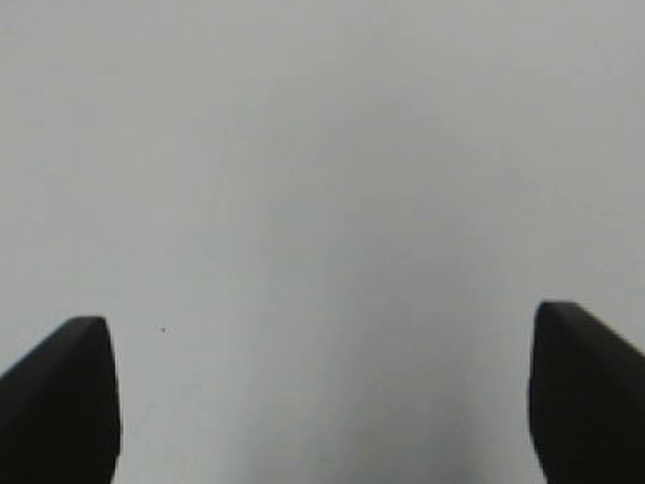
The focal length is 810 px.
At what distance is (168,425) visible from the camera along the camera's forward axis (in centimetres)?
34.3

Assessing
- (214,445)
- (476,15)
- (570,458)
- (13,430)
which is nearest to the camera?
(13,430)

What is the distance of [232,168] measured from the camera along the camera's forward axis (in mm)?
383

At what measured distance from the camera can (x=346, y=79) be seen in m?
0.402

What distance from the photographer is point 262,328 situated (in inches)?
14.10

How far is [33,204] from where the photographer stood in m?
0.372

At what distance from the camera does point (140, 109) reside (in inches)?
15.40

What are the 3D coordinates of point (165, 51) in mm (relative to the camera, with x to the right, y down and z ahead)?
(-79, -95, 402)

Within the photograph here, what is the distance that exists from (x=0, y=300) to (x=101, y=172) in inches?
2.79

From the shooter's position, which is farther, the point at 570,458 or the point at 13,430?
the point at 570,458

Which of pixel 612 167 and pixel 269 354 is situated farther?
pixel 612 167

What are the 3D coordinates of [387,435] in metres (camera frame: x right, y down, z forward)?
(0.027, 0.080, 0.345)

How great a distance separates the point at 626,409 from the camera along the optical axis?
91mm

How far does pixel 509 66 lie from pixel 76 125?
0.710ft

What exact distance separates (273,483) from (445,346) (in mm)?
91

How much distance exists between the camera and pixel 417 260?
0.372m

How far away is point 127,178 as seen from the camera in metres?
0.379

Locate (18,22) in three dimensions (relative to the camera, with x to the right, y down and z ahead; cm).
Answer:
(-15.3, -11.1, 40.4)

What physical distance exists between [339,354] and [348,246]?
50mm

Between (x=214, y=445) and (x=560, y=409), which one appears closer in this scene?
(x=560, y=409)

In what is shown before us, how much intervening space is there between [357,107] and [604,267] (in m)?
0.138

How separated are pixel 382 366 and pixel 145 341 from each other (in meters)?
0.102

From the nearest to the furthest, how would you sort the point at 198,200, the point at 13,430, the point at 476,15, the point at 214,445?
the point at 13,430, the point at 214,445, the point at 198,200, the point at 476,15
